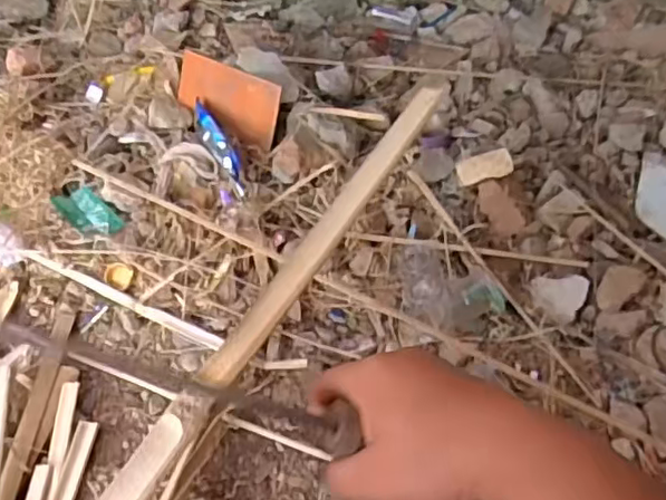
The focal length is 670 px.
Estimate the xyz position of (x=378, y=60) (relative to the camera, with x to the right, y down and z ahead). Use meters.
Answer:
(0.081, -0.336, 1.196)

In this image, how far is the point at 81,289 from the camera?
0.948 metres

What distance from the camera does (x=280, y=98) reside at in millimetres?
1028

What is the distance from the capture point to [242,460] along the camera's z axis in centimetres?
81.1

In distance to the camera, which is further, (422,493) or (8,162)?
(8,162)

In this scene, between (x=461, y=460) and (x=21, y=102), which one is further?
(x=21, y=102)

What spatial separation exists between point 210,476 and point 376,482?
1.697 ft

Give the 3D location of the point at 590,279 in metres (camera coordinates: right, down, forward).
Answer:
(0.347, 0.040, 0.920)

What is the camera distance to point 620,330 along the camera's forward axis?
881mm

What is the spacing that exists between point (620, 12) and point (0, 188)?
1148 millimetres

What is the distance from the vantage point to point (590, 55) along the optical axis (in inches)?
48.40

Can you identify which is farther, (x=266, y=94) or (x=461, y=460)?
(x=266, y=94)

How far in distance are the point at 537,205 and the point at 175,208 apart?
1.739ft

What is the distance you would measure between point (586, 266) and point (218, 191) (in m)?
0.540

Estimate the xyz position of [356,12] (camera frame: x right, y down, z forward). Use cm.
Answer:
(4.6, -47.1, 133.7)

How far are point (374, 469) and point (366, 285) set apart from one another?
2.000ft

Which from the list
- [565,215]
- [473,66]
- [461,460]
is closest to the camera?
[461,460]

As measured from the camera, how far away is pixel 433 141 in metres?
1.067

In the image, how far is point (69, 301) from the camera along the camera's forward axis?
942 mm

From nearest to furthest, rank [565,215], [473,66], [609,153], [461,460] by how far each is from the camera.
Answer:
[461,460] → [565,215] → [609,153] → [473,66]

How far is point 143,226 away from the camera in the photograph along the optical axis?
38.77 inches

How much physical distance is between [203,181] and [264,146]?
110 mm

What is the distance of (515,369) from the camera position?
872 millimetres
